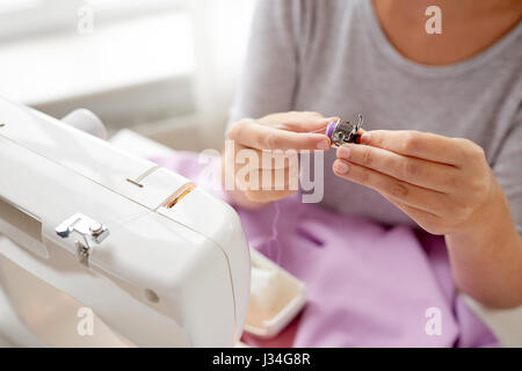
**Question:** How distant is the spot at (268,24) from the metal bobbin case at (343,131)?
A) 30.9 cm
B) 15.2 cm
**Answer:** A) 30.9 cm

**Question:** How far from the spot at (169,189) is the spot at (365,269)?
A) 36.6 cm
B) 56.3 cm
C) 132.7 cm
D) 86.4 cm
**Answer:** A) 36.6 cm

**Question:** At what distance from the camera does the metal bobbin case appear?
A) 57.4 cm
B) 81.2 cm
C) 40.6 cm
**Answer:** B) 81.2 cm

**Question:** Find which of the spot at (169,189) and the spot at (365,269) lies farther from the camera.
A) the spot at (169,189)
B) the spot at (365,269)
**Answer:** B) the spot at (365,269)

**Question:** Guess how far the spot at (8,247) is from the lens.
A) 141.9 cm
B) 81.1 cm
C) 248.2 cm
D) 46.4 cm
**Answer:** B) 81.1 cm

